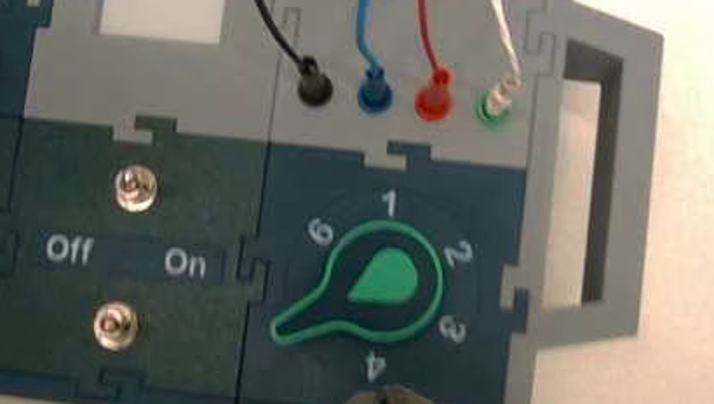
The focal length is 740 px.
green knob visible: yes
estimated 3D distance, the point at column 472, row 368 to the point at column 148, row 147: 14.9 centimeters
